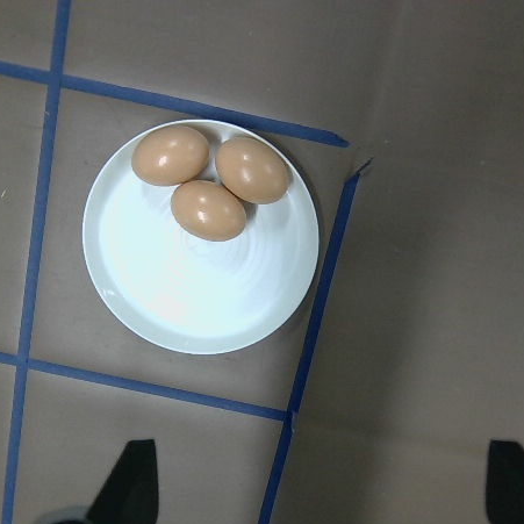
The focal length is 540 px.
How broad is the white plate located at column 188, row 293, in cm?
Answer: About 18.1 cm across.
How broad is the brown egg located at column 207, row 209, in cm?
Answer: About 4.0 cm across.
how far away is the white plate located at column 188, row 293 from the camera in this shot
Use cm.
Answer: That's 43.5 cm.
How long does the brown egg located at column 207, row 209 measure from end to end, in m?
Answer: I'd put the brown egg located at column 207, row 209 at 0.056 m.
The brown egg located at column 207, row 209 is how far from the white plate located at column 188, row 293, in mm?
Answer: It comes to 82 mm.
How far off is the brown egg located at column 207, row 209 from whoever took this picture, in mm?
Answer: Looks like 384 mm.
